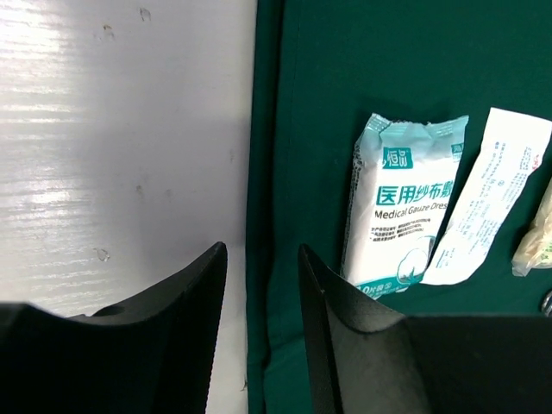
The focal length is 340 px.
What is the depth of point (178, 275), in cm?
10.3
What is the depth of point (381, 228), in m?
0.153
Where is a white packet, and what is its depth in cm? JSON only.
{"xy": [516, 138], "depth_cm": 18.9}
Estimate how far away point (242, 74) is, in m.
0.124
